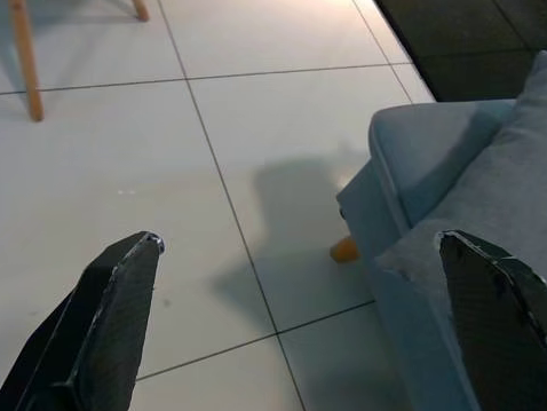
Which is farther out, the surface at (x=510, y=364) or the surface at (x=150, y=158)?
surface at (x=150, y=158)
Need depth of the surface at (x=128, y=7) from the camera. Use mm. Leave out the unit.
1050
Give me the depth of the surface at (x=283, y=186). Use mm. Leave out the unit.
950
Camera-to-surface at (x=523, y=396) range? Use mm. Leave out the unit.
78
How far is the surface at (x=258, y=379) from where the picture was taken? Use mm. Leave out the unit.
783
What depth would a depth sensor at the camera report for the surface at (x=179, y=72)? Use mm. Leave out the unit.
1001
